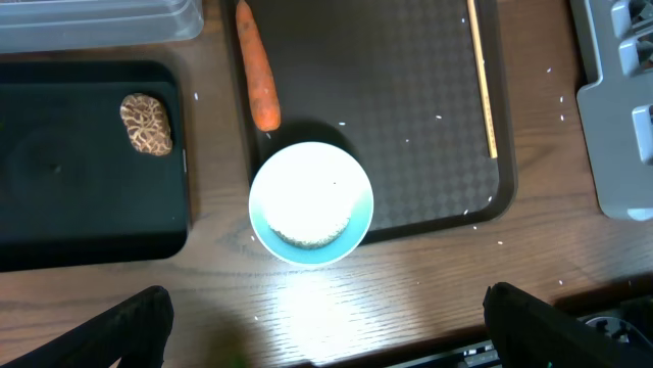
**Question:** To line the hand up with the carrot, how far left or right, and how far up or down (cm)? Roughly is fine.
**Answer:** 6 to the left; 0 up

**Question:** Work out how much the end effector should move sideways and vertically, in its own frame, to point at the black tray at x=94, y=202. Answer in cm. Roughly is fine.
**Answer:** 24 to the left; 9 down

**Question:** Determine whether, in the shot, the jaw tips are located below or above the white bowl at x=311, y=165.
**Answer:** below

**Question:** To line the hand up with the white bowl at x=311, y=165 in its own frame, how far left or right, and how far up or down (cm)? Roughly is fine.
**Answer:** 2 to the left; 6 down

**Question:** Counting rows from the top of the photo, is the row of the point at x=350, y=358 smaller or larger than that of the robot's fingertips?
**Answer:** larger

